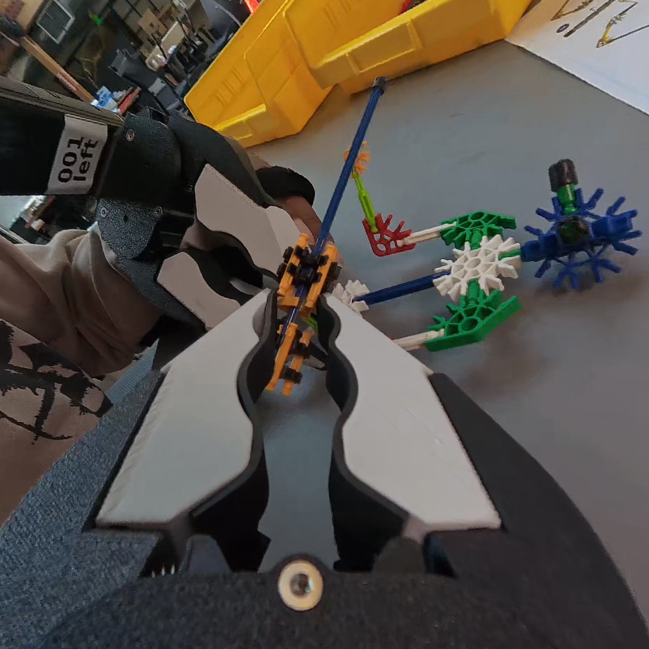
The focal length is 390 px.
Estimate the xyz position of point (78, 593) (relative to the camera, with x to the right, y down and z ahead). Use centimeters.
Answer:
(-3.5, 3.8, 5.1)

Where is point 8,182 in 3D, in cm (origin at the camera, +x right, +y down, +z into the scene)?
(-13.4, -5.9, 15.8)

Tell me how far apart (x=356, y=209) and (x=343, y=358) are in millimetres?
230

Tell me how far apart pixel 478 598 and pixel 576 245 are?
13.9 centimetres

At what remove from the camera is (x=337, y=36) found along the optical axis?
1.415ft

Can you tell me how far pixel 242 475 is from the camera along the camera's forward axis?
0.069 meters

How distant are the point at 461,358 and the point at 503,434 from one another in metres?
0.103

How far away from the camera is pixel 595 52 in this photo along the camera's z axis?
0.241 m

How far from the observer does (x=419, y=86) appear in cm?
35.7

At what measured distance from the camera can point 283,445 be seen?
0.710 feet

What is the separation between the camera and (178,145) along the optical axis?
188 millimetres

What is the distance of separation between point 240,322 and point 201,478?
0.054 m

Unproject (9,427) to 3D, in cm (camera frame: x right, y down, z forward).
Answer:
(-22.5, 7.4, 25.9)

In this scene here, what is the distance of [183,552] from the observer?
0.198 feet

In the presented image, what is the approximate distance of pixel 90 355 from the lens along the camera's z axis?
0.397 metres

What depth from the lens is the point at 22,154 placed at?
6.16 inches
